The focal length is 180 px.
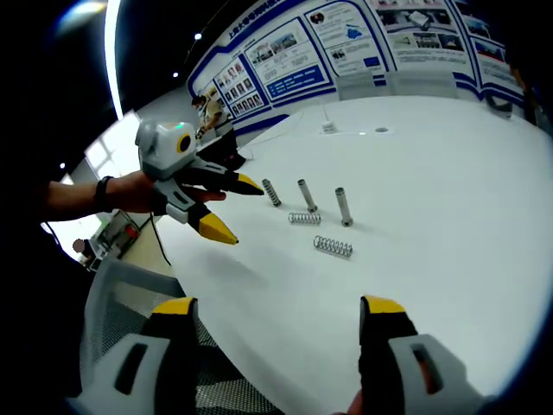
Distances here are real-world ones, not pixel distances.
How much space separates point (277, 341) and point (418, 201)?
0.257 metres

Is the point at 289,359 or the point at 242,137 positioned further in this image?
the point at 242,137

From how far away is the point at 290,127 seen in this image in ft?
2.615

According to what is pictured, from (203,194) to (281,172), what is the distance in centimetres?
23.6

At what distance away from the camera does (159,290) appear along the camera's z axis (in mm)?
275

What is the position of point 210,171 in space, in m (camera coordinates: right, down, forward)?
(-0.102, -0.064, 0.252)

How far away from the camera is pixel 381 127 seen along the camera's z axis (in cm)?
42.6

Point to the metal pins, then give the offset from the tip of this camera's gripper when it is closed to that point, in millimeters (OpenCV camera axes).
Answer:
[305, 194], offset (35, -92, 147)

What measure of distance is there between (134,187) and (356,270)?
31.0 centimetres

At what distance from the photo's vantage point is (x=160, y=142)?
0.171 metres

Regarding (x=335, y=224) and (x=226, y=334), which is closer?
(x=226, y=334)

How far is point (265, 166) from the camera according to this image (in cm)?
53.2

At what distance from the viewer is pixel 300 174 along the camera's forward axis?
0.405m

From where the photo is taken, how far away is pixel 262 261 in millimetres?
256

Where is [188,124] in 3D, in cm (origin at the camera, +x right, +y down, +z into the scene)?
(-11.9, -11.8, 19.7)

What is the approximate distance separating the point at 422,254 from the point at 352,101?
98.9 centimetres

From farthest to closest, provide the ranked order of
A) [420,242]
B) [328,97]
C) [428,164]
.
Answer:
[328,97]
[428,164]
[420,242]

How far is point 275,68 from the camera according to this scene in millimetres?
2005
